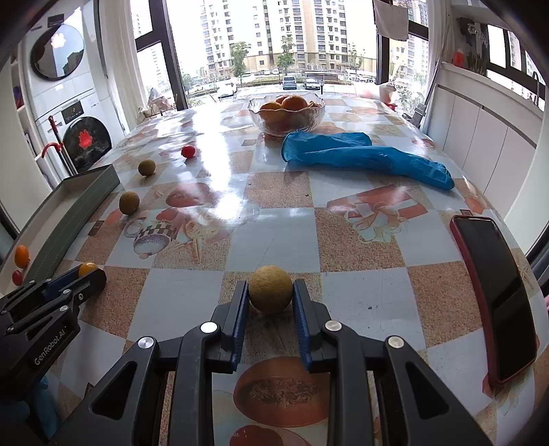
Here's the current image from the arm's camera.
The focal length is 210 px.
> teleop here, will the tan round fruit at pixel (269, 285) fit between the pads at 0.05 metres open? Return a boolean.
True
> Distance of the tan round fruit at pixel (269, 285) from the lens (m)?
0.108 metres
> I need the actual distance from the round yellow-brown fruit at pixel (147, 166) to the tan round fruit at pixel (269, 285), not the on-screen one. Report lengths in m.
0.264 metres
